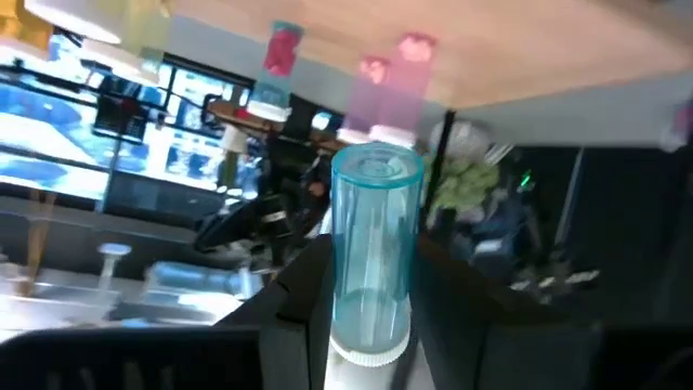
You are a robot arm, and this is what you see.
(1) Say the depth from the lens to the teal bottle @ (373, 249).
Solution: 10 cm
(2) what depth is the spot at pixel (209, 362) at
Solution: 4 cm
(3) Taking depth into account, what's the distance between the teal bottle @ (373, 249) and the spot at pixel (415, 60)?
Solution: 16 cm
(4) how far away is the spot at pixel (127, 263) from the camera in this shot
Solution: 401 cm
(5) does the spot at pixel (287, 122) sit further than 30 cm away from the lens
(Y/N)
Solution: Y
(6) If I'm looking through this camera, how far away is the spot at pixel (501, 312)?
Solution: 6 cm
